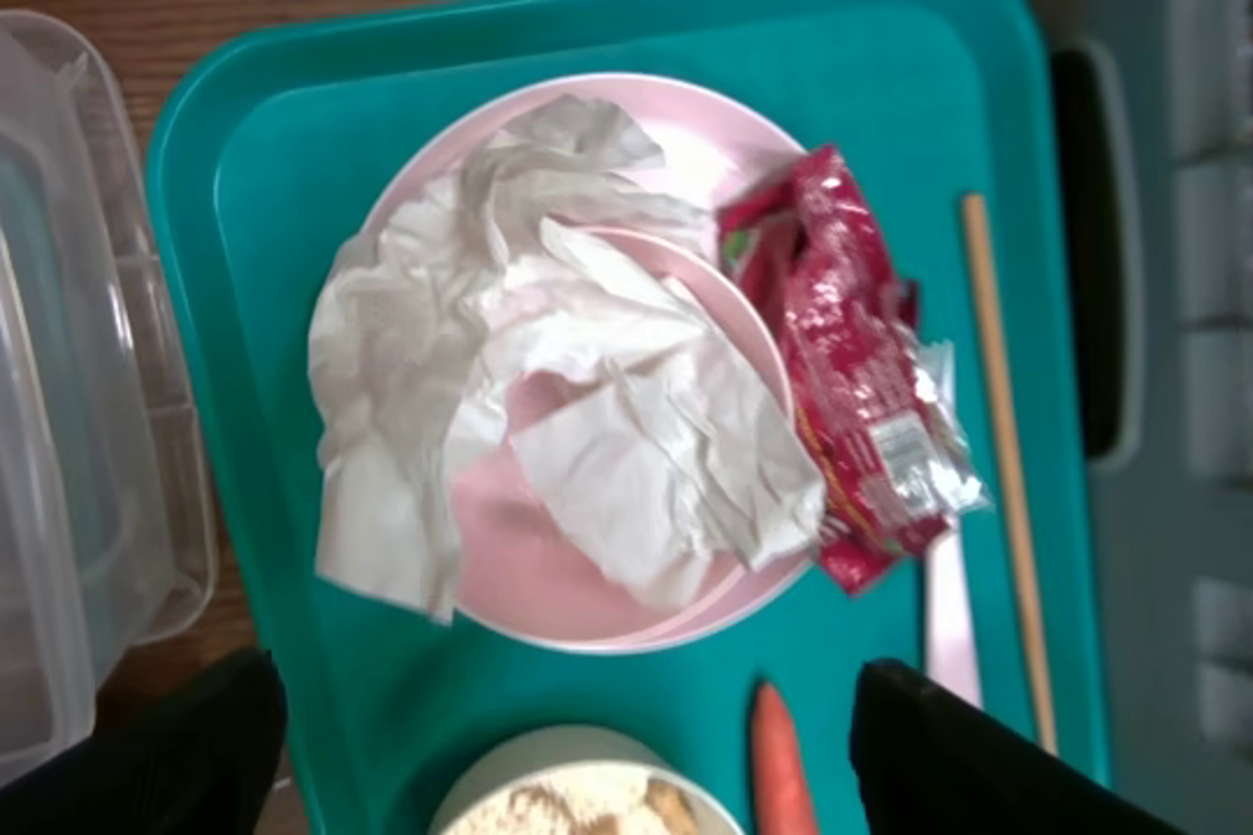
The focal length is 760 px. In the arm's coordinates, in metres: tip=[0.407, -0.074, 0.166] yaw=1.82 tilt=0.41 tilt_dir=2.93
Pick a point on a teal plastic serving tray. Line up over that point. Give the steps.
Teal plastic serving tray: at (906, 82)
Going straight down, the gripper lands at: (477, 479)
Error right in the image ≈ 0.153 m
Error up in the image ≈ 0.141 m
Image right, in the arm's axes = (cos(yaw), sin(yaw)) = (cos(1.82), sin(1.82)) = (-0.247, 0.969)
Image up, in the arm's axes = (-sin(yaw), cos(yaw)) = (-0.969, -0.247)
Move = error right * image right + error up * image up = 0.153 * (-0.247, 0.969) + 0.141 * (-0.969, -0.247) = (-0.174, 0.113) m
Goal = tip + move = (0.407, -0.074) + (-0.174, 0.113) = (0.233, 0.039) m
Distance to move = sqrt((-0.174)^2 + 0.113^2) = 0.207 m
Lined up before the move (within 0.02 m)? 0.207 >= 0.02, so no
